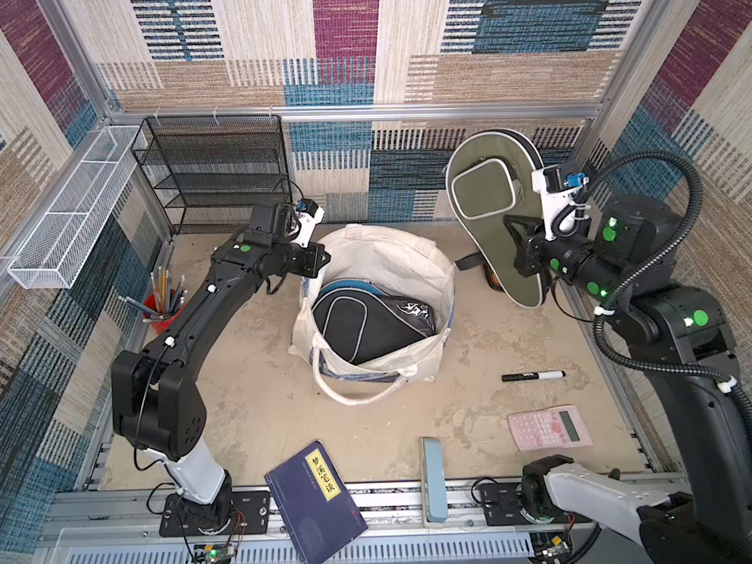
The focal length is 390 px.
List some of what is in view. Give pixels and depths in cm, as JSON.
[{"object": "black wire mesh shelf", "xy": [230, 168], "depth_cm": 111.7}]
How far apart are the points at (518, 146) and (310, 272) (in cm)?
40.4
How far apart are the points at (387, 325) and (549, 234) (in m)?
0.442
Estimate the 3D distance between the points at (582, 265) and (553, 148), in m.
0.730
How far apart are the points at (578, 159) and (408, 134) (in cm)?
46.6
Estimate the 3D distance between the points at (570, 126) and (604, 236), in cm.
74.8
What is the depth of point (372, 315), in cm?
87.6
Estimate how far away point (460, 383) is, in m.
0.912
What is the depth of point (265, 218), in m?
0.652
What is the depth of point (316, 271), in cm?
74.1
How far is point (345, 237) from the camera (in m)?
0.845
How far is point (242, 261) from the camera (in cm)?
59.4
